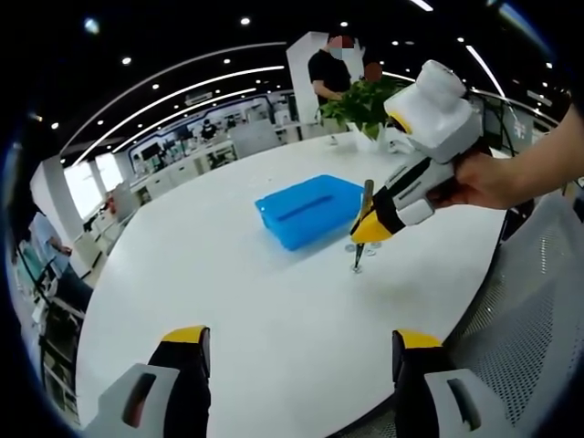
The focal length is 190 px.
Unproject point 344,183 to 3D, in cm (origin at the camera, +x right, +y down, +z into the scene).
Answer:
(8.2, -10.1, 36.1)

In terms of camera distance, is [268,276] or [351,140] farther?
[351,140]

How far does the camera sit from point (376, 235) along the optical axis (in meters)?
0.188

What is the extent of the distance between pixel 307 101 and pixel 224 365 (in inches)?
134.21

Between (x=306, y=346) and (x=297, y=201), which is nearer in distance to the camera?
(x=306, y=346)

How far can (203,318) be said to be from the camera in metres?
0.222

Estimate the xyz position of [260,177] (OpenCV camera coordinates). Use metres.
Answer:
(-0.145, -0.201, 0.635)

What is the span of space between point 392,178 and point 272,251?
21.1 cm

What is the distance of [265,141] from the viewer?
160.9 cm

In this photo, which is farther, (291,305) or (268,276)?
(268,276)

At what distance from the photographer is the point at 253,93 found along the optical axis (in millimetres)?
3592

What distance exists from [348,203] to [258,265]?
0.177m

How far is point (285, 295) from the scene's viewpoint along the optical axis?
0.237 meters

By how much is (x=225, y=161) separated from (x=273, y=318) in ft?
13.436

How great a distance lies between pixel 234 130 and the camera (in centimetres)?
142.2

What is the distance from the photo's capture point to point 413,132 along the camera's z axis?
0.121 metres

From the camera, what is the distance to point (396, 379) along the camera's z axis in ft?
0.220
